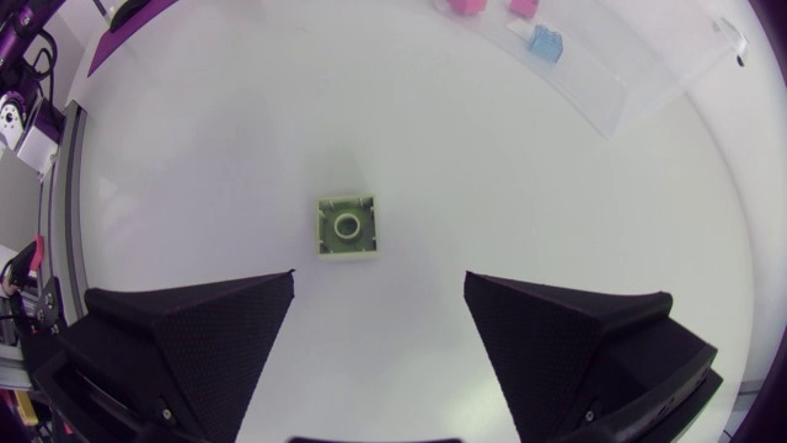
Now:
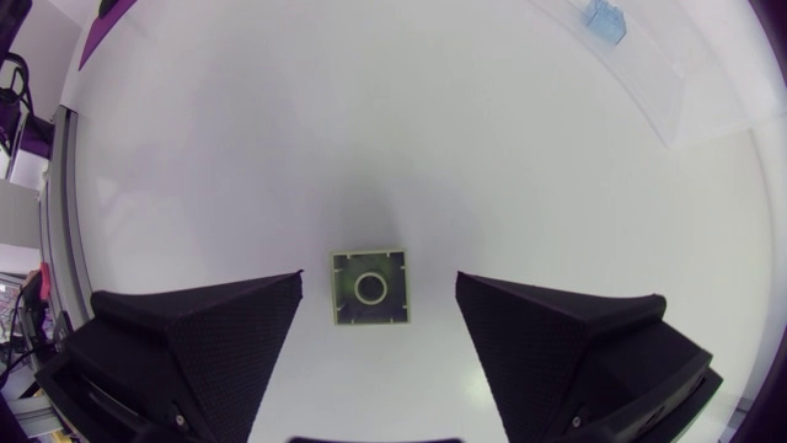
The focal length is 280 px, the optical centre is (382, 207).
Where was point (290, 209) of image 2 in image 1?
[285, 181]
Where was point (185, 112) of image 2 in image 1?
[200, 111]
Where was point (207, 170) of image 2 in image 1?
[217, 154]
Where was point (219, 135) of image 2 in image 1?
[230, 128]
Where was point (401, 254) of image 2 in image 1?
[371, 199]
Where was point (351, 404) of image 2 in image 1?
[328, 353]
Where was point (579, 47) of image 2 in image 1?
[520, 66]
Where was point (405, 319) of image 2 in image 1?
[374, 248]
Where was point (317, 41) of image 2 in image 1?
[312, 63]
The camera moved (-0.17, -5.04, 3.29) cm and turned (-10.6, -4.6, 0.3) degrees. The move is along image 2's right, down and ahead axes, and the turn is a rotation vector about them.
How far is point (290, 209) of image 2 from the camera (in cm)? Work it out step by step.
Same point in image 1: (285, 181)
Lens distortion: small
With the camera's turn undone = (285, 181) rotated by (10.6, 4.6, -0.3) degrees = (306, 129)
Parallax in y = 129 - 209 = -80 px
Pixels from centre = 129 - 207 = -78 px
Depth = (focal length * move down - pixels from centre * move ahead) / parallax = (280 * (-5.04) - (-78) * 3.29) / (-80) = (-1411.2 - (-256.62)) / (-80) = -1154.58 / (-80) = 14.4 cm
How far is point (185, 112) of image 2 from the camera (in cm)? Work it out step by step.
Same point in image 1: (200, 111)
Lens distortion: too large to triangulate
Depth ~ 15.8 cm
